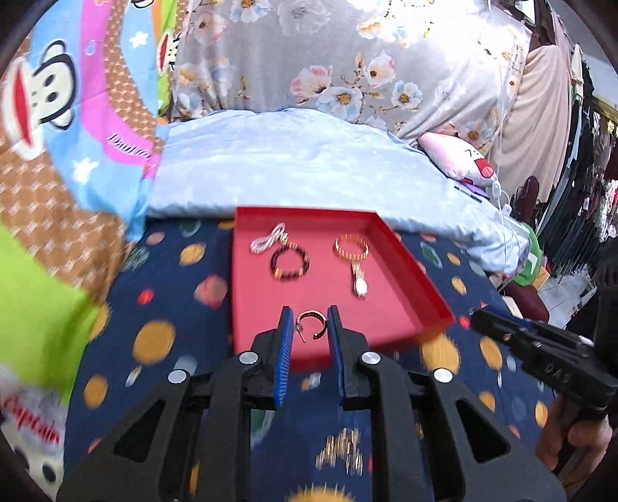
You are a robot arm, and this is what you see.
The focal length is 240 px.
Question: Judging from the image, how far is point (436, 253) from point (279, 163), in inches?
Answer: Around 16.1in.

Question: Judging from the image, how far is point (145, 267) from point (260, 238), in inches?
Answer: Around 7.2in.

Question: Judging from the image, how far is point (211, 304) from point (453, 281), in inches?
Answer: Around 15.6in.

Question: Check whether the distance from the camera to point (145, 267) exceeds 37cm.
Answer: nope

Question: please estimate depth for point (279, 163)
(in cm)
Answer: About 54.1cm from the camera.

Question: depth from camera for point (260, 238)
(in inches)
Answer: Estimated at 14.1in.

